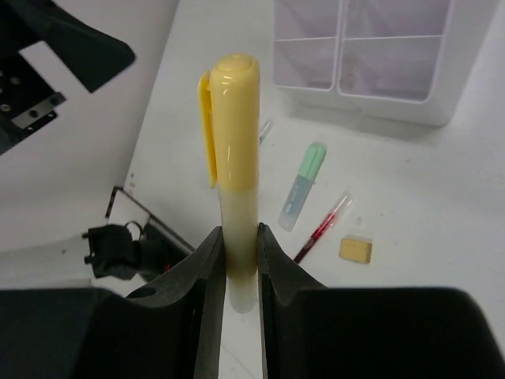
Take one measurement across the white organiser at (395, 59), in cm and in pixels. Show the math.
Real size ~ 20.7 cm
Edges: (274, 62), (473, 62)
Size in pixels = 473 - 274 = 199 px
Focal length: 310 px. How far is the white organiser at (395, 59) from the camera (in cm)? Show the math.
Depth = focal length * real size / size in pixels = 310 * 20.7 / 199 = 32.2 cm
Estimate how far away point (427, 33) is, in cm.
32.1
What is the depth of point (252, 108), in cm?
9.2
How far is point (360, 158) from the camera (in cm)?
36.7
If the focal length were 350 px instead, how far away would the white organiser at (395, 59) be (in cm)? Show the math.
Depth = focal length * real size / size in pixels = 350 * 20.7 / 199 = 36.4 cm
